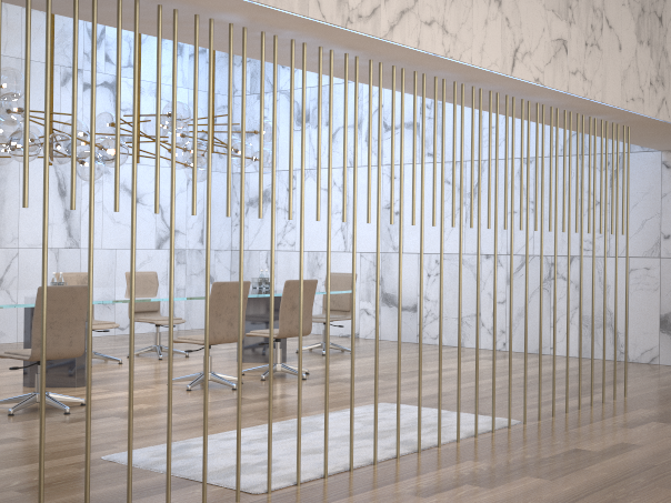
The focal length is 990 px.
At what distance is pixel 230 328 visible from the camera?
9093mm

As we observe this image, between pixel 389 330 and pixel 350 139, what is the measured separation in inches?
112

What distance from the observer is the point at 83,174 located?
8.60 m

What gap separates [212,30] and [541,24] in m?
3.06

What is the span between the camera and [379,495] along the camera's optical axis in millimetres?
5271

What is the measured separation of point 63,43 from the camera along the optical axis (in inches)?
526

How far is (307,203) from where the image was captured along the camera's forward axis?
15.0 meters

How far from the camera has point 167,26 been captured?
5.27 meters

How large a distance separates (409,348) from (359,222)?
7.31 feet

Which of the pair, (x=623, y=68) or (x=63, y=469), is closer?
(x=63, y=469)

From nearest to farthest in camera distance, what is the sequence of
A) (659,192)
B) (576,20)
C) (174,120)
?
(174,120)
(576,20)
(659,192)

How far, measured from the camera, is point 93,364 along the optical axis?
10672 mm

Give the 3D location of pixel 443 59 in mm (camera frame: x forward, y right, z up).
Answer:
(6150, 673, 1197)

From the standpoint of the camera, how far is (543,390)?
9365 millimetres

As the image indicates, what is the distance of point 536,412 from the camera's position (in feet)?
26.5

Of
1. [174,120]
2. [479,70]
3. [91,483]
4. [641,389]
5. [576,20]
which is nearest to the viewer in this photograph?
[174,120]

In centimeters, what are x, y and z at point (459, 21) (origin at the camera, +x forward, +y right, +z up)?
(619, 77, 144)

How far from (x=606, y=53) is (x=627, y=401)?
304 cm

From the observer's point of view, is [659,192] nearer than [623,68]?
No

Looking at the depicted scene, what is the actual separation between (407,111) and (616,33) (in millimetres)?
5921

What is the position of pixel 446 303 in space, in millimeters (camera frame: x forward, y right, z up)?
(13453, 1498, -708)

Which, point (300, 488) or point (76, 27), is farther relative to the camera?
point (300, 488)

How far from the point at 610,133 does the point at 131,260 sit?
6739mm
